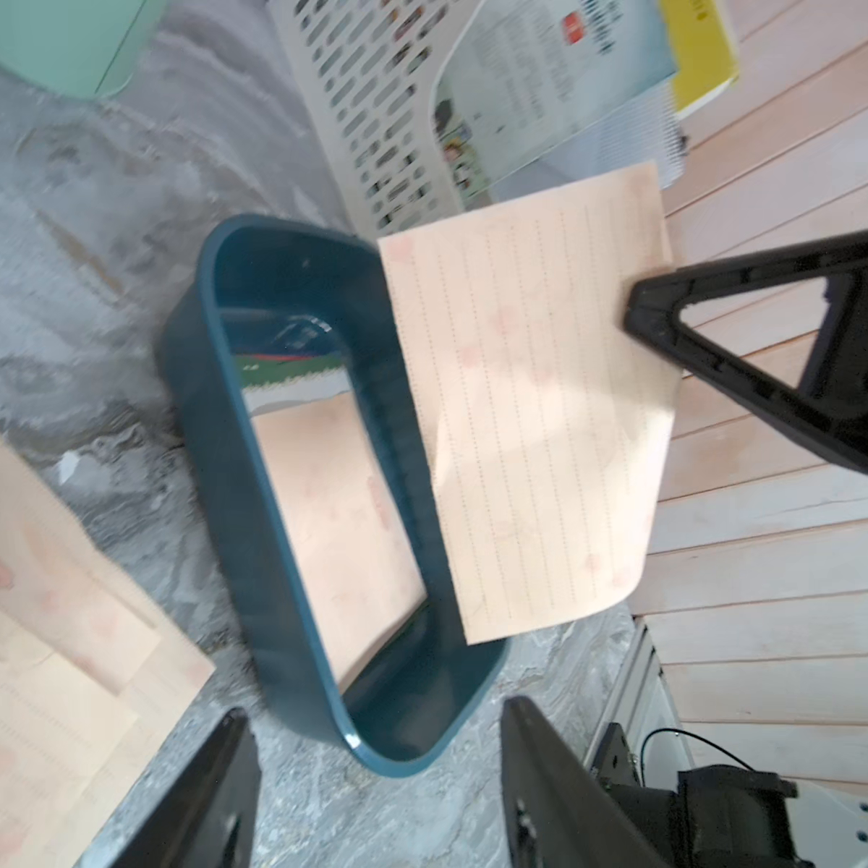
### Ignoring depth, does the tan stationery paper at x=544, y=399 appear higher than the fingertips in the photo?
Yes.

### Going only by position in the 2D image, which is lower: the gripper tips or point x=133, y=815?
Point x=133, y=815.

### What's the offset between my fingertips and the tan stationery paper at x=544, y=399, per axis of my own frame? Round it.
Right 0.06 m, up 0.03 m and forward 0.09 m.

